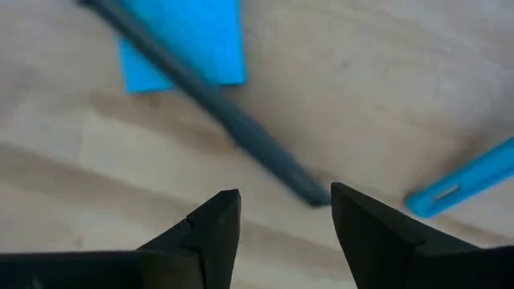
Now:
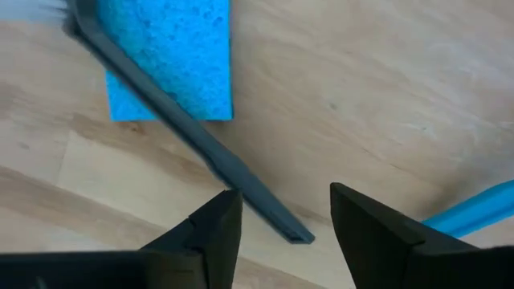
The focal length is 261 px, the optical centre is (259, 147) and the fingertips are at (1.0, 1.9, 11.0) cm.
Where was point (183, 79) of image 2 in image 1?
[195, 43]
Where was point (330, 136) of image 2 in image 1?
[344, 93]
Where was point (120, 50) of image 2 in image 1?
[130, 13]
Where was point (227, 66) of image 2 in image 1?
[239, 26]
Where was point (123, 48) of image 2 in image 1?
[132, 11]
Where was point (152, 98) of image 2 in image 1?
[166, 65]
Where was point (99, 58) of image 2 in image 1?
[112, 25]
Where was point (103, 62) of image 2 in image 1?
[115, 29]
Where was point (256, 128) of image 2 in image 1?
[270, 89]
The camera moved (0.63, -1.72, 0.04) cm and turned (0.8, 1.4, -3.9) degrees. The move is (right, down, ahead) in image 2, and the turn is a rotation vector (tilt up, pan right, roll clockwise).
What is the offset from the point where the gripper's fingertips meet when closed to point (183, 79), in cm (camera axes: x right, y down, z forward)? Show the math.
Same point in image 1: (195, 43)
Lens distortion: small
With the camera's turn undone = (195, 43) rotated by (-0.8, -1.4, 3.9) degrees = (196, 42)
Parallax in y = 42 - 79 = -37 px
Pixels from centre = 42 - 147 = -105 px
Depth = (focal length * move down - pixels from centre * move ahead) / parallax = (261 * (-1.72) - (-105) * 0.04) / (-37) = (-448.92 - (-4.2)) / (-37) = -444.72 / (-37) = 12.0 cm
Right of the camera = (x - centre x) * depth / focal length = (183 - 259) * 12.0 / 261 = -3.5 cm
Down from the camera = (y - centre y) * depth / focal length = (79 - 147) * 12.0 / 261 = -3.1 cm
Offset = (right, down, depth) - fingertips = (-3.5, -3.1, 12.0) - (1.0, 1.9, 11.0) = (-4.5, -5.0, 1.0) cm
Between the fingers? no
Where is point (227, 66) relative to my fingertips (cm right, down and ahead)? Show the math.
Same point in image 1: (239, 26)
Lens distortion: small
With the camera's turn undone = (239, 26) rotated by (-0.8, -1.4, 3.9) degrees = (241, 29)
Parallax in y = 29 - 66 = -37 px
Pixels from centre = 29 - 147 = -118 px
Depth = (focal length * move down - pixels from centre * move ahead) / parallax = (261 * (-1.72) - (-118) * 0.04) / (-37) = (-448.92 - (-4.72)) / (-37) = -444.2 / (-37) = 12.0 cm
Right of the camera = (x - centre x) * depth / focal length = (227 - 259) * 12.0 / 261 = -1.5 cm
Down from the camera = (y - centre y) * depth / focal length = (66 - 147) * 12.0 / 261 = -3.7 cm
Offset = (right, down, depth) - fingertips = (-1.5, -3.7, 12.0) - (1.0, 1.9, 11.0) = (-2.5, -5.6, 1.0) cm
Between the fingers? no
